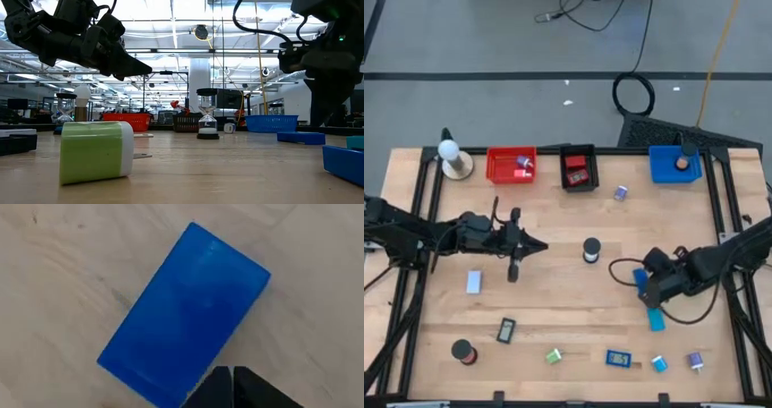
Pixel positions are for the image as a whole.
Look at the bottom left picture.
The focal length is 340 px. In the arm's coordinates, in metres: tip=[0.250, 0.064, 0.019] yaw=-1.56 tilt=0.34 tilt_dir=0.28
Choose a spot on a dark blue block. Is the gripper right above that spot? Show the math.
Dark blue block: at (183, 317)
Going straight down, the gripper lands at: (229, 367)
Offset right in the image ~ -0.016 m
Offset up in the image ~ 0.019 m
Image right, in the arm's axes = (cos(yaw), sin(yaw)) = (cos(-1.56), sin(-1.56)) = (0.011, -1.000)
Image up, in the arm's axes = (-sin(yaw), cos(yaw)) = (1.000, 0.011)
Move = offset right * image right + offset up * image up = -0.016 * (0.011, -1.000) + 0.019 * (1.000, 0.011) = (0.019, 0.016) m
New position = tip + move = (0.250, 0.064) + (0.019, 0.016) = (0.269, 0.080) m
Length of the move = sqrt(0.019**2 + 0.016**2) = 0.025 m
Lined up (within 0.02 m)? 0.025 >= 0.02, so no
